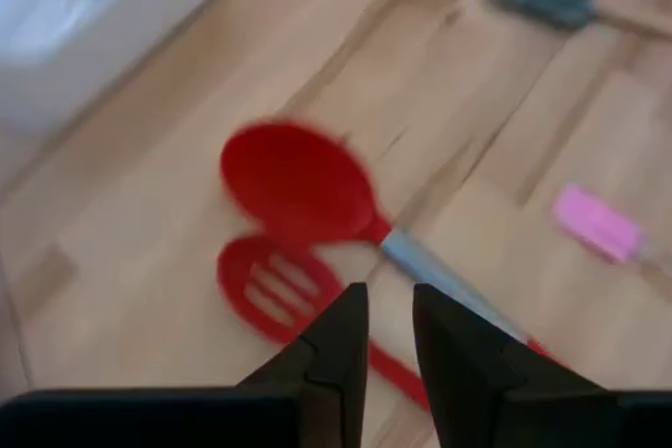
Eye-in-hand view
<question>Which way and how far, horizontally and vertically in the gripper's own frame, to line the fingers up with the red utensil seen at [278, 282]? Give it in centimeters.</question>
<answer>Go 5.5 centimeters to the left and 6.1 centimeters down.</answer>
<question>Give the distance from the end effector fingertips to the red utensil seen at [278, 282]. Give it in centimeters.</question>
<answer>Distance is 15.2 centimeters.</answer>
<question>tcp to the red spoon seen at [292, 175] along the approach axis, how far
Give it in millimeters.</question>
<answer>About 141 millimeters, forward only.</answer>
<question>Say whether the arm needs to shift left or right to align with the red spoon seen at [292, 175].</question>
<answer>Pretty sure it's left.</answer>
